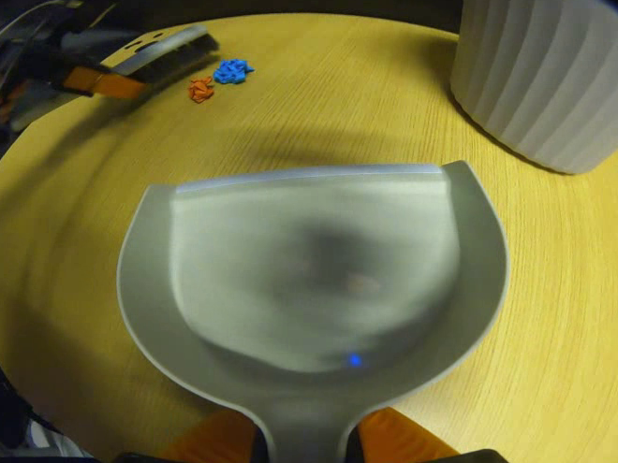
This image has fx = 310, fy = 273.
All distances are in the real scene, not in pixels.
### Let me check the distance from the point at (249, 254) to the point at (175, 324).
0.058m

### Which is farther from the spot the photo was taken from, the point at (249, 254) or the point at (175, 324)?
the point at (249, 254)

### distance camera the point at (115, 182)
0.228m

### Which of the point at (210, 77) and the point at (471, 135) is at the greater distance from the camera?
the point at (210, 77)

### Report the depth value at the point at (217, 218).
0.168m

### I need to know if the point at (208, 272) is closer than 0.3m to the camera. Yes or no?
yes

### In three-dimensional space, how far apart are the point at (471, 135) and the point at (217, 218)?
0.214m

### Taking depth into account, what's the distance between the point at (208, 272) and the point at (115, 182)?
0.160m

